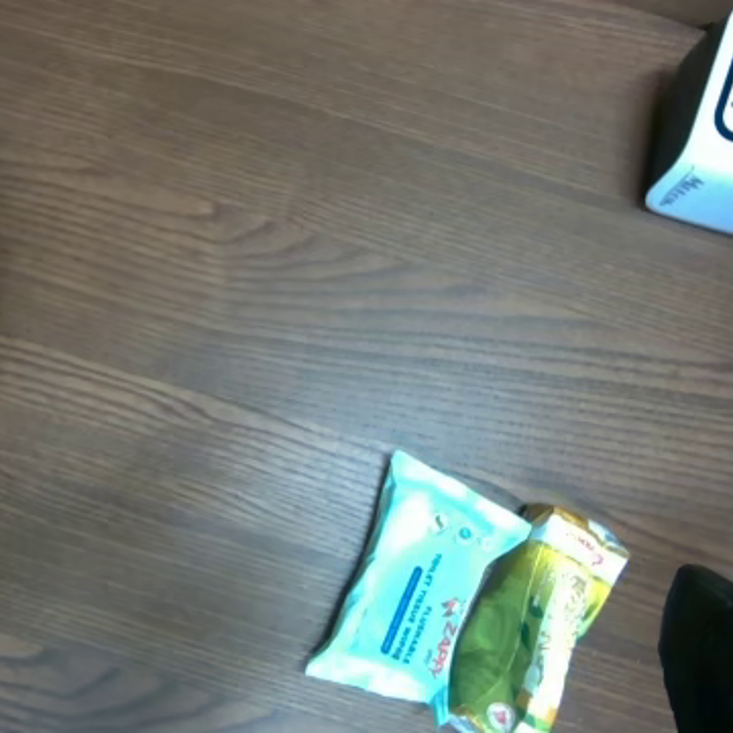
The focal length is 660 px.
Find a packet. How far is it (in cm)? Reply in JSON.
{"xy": [440, 532], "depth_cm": 37.3}
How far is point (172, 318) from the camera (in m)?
0.412
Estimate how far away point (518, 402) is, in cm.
42.1
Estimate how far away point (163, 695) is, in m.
0.367
